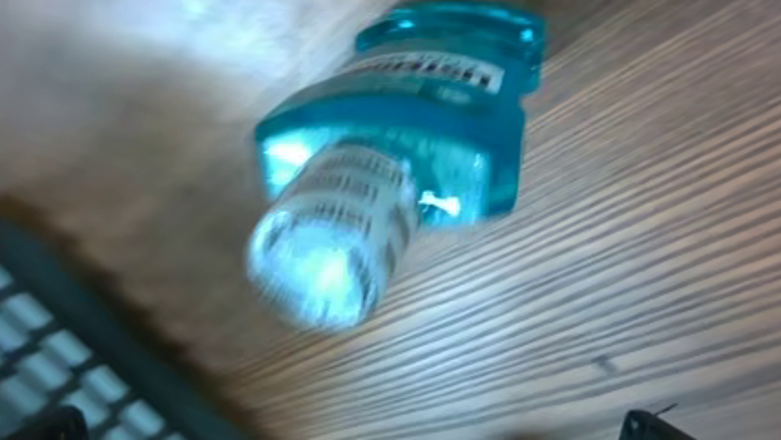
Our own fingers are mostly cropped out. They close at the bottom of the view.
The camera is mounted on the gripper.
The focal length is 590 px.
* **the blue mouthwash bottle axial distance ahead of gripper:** 7.1 centimetres
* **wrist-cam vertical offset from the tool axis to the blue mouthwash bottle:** 2.7 centimetres up
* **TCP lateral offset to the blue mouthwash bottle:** 1.0 centimetres to the right
